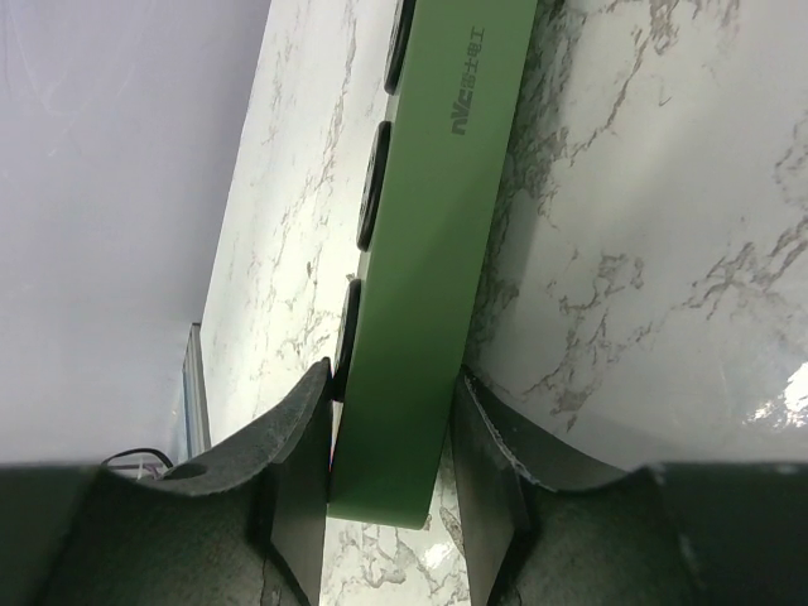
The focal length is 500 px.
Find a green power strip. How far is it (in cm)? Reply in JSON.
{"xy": [456, 62], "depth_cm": 11.7}
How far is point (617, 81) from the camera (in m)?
0.114
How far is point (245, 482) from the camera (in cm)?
6.1
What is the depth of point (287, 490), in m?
0.075
